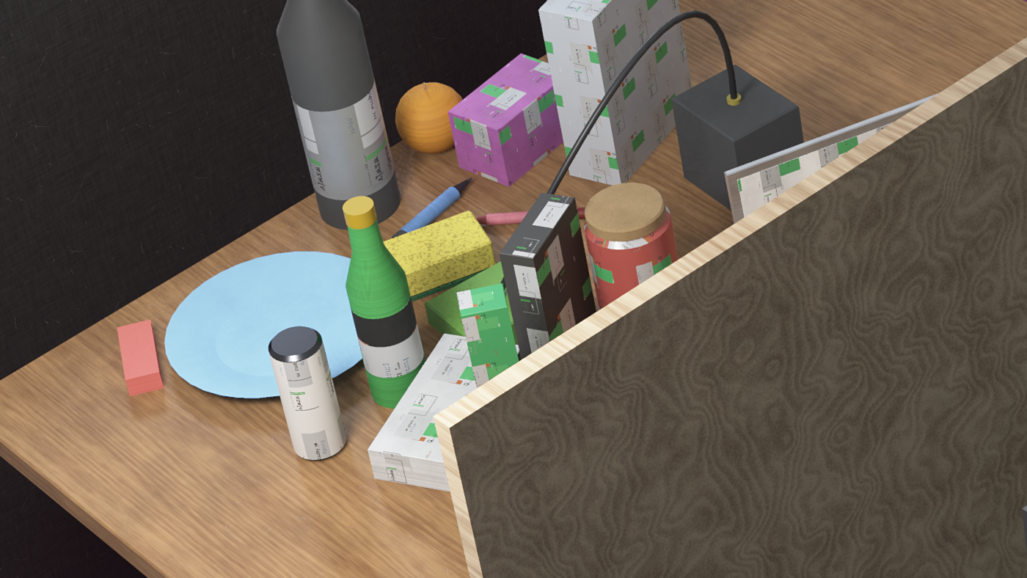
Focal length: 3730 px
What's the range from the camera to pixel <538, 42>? ~4.56 m.
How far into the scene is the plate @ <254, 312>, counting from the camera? ~3.85 m.
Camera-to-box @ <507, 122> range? ~3.91 m.
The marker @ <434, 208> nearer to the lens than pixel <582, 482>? No.
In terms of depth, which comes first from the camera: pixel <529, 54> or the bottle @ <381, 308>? The bottle @ <381, 308>.
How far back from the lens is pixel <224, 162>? ~4.32 m.
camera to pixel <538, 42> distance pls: ~4.56 m.
